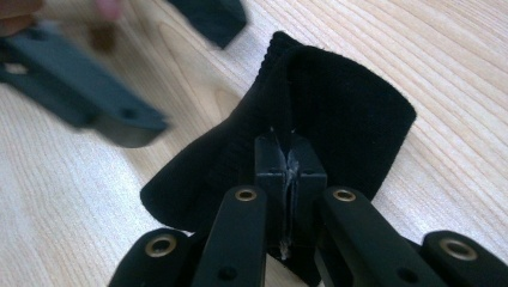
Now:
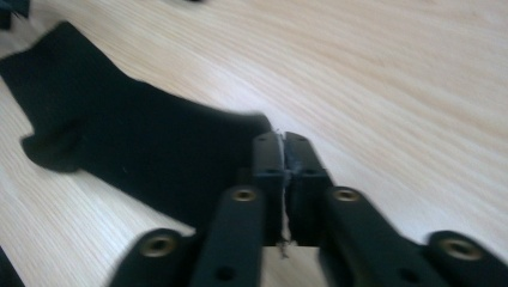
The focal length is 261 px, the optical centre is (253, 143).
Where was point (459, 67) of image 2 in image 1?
out of view
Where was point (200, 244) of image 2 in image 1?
on the gripper
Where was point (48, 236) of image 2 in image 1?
out of view
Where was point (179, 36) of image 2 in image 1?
[283, 12]
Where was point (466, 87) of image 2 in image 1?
out of view
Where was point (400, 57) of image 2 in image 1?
out of view
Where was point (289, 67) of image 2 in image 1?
[456, 110]
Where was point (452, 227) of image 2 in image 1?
out of view
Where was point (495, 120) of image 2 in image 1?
out of view
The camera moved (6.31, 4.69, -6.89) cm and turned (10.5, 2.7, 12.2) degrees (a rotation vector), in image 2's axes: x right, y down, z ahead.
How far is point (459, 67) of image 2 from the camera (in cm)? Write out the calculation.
Match in image 1: out of view, so can't triangulate
Depth by eye ≈ 19.2 cm
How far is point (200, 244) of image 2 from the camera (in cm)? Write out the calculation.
Match in image 1: it moves with the camera, so can't triangulate
Depth by eye ≈ 6.3 cm
